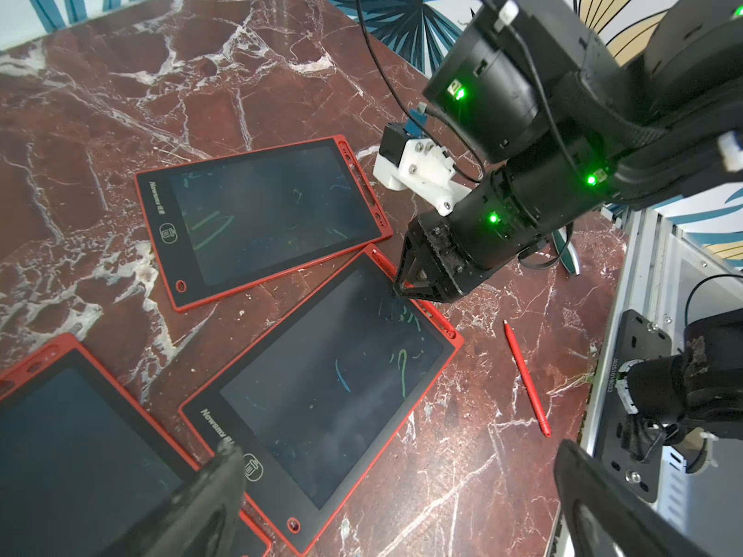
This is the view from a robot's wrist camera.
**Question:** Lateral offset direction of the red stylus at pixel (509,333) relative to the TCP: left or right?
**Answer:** Right for the red stylus at pixel (509,333).

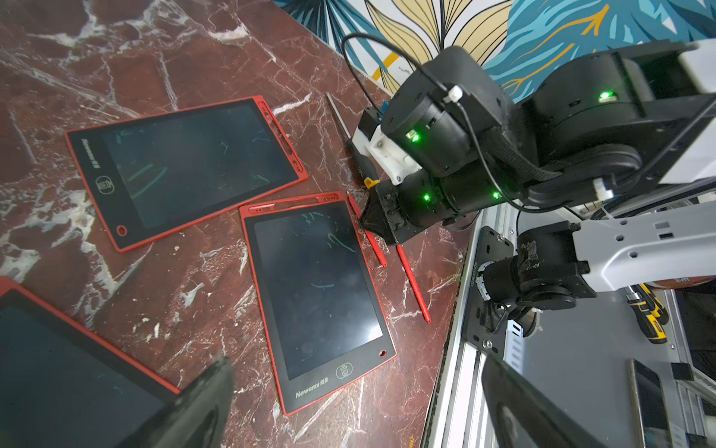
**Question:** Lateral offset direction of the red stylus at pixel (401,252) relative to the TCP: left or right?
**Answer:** Right for the red stylus at pixel (401,252).

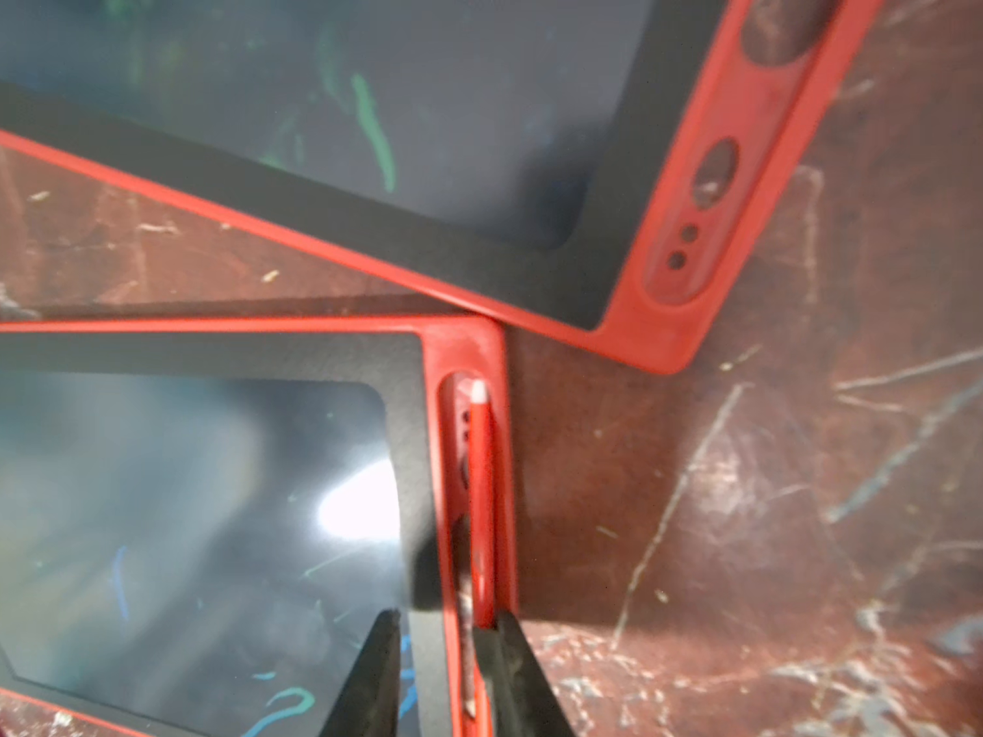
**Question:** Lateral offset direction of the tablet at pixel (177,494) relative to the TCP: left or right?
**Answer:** Left for the tablet at pixel (177,494).

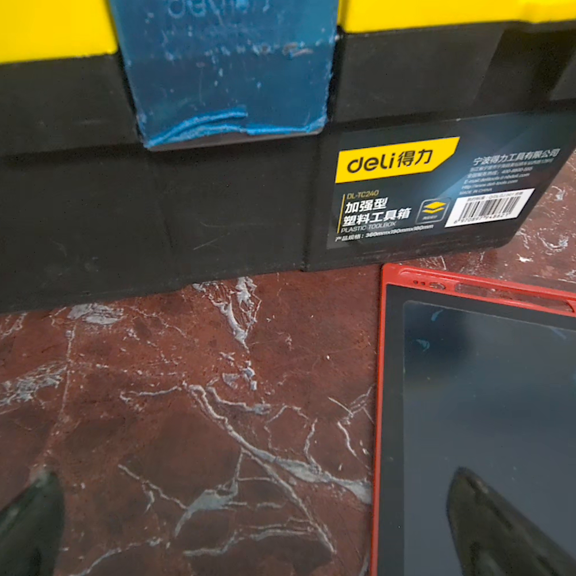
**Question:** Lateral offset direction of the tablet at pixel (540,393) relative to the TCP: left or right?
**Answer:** Right for the tablet at pixel (540,393).

